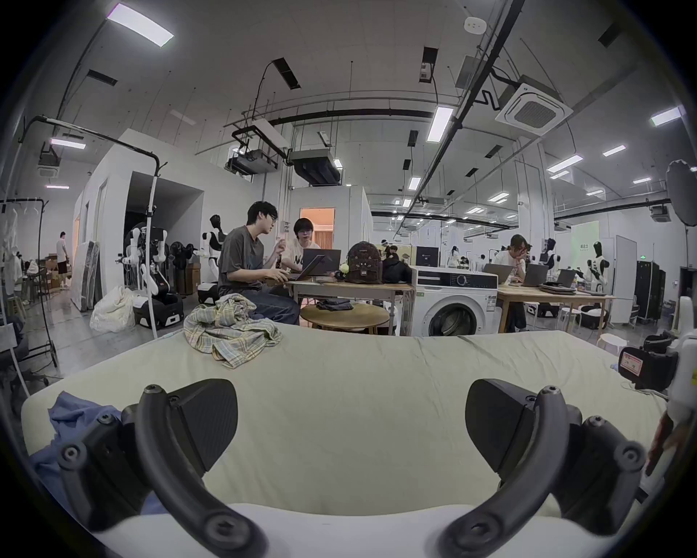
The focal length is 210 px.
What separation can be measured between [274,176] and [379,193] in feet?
13.570

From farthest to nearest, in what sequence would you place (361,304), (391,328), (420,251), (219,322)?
1. (420,251)
2. (361,304)
3. (391,328)
4. (219,322)

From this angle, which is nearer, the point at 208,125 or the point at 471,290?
the point at 471,290

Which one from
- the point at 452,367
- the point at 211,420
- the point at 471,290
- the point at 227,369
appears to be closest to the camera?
the point at 211,420

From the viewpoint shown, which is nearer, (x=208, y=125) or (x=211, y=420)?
(x=211, y=420)

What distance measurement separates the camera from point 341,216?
597.7cm

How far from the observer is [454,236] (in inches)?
283.79

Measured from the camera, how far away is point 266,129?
311.1 cm

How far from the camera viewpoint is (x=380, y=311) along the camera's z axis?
5.729 feet

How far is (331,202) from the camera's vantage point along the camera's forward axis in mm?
5931

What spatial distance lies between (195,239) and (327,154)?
12.049ft

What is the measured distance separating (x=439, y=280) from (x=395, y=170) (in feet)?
25.115

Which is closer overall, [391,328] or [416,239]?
[391,328]

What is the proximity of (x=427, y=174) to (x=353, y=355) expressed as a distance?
6868 millimetres

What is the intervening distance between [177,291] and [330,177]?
4.852 m

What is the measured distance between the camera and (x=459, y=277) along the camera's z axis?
1.162m

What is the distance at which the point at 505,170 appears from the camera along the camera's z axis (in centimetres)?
511.1

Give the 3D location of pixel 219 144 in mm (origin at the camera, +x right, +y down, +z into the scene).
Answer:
(-3663, -3837, 4266)

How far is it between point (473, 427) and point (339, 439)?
1.052 ft

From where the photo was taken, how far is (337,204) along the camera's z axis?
19.454 feet

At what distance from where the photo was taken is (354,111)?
297.2 centimetres

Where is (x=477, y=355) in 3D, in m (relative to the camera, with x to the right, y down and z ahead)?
(0.469, 0.275, 0.628)

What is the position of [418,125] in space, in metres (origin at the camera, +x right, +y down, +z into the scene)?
(2.150, -4.752, 4.971)
